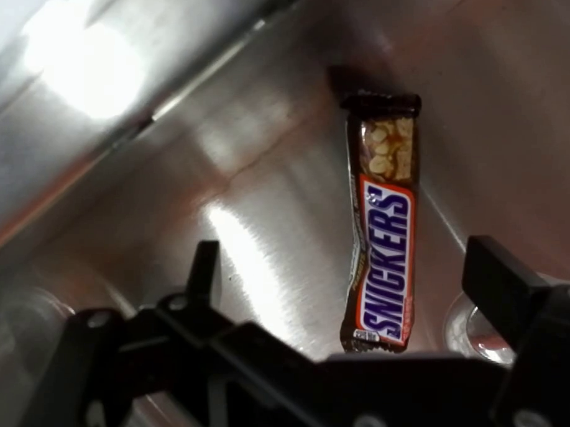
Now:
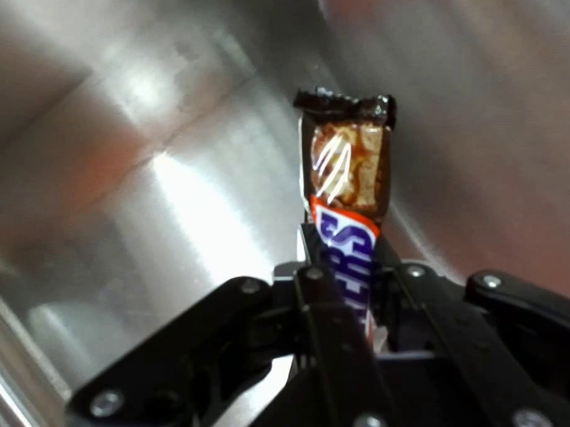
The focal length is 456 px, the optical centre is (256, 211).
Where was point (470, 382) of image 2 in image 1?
on the gripper
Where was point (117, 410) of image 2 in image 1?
on the gripper
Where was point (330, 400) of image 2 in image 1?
on the gripper
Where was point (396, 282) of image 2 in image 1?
on the gripper
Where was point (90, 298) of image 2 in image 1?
hidden
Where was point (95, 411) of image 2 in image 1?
on the gripper
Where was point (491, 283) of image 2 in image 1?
on the gripper
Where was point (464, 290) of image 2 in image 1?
on the gripper
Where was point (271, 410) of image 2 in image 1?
on the gripper
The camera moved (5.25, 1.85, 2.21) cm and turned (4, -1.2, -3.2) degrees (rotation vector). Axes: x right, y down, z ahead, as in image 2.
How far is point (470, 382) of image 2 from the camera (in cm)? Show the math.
Same point in image 1: it moves with the camera, so can't triangulate
Estimated depth: about 8.0 cm
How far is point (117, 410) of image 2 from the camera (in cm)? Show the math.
Same point in image 1: it moves with the camera, so can't triangulate
Estimated depth: about 8.3 cm
